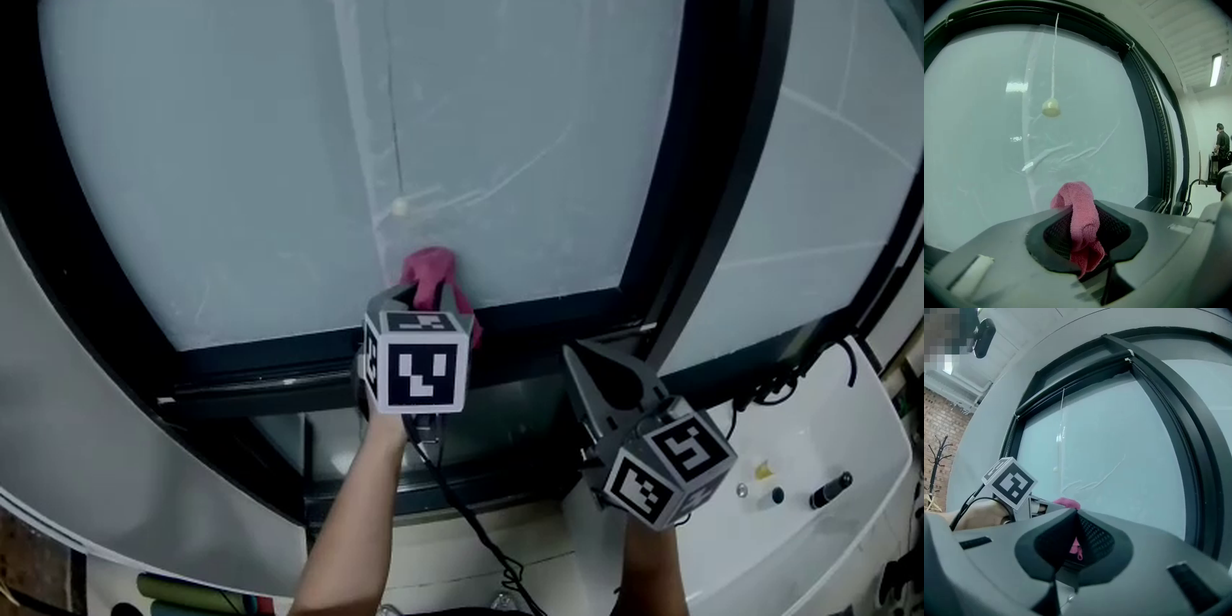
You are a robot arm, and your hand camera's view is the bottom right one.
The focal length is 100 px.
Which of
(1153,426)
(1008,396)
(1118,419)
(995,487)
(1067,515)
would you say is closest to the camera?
(1067,515)

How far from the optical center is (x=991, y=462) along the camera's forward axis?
0.484 meters

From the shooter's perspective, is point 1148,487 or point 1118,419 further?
point 1118,419

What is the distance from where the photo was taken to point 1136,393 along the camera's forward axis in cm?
31.4

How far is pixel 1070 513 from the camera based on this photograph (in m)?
0.094

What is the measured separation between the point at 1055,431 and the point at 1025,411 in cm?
35.2

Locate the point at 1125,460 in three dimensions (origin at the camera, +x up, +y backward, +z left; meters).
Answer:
(0.004, -0.276, -0.140)

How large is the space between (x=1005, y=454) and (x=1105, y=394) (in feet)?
2.113

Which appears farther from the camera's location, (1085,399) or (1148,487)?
(1085,399)

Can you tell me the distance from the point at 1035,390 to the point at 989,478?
1.093 meters

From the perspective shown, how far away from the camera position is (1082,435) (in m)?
0.376

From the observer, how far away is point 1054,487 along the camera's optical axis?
1.202 ft

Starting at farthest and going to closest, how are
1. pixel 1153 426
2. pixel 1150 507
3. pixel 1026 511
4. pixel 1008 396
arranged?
pixel 1008 396 > pixel 1153 426 > pixel 1150 507 > pixel 1026 511

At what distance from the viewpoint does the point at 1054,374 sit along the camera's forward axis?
932 millimetres

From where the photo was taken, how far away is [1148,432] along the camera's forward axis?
26.2 centimetres

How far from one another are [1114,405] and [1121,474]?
0.272 meters

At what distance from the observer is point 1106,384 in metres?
0.399

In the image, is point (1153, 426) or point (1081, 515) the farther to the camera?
point (1153, 426)

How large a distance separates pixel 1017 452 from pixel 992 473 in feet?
1.697

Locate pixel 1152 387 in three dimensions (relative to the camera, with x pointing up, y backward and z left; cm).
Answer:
(27.6, -26.1, -28.0)

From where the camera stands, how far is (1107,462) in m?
0.301

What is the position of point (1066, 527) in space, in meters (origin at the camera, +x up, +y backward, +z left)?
(-0.063, -0.084, 0.011)

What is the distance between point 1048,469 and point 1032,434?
28.4 centimetres
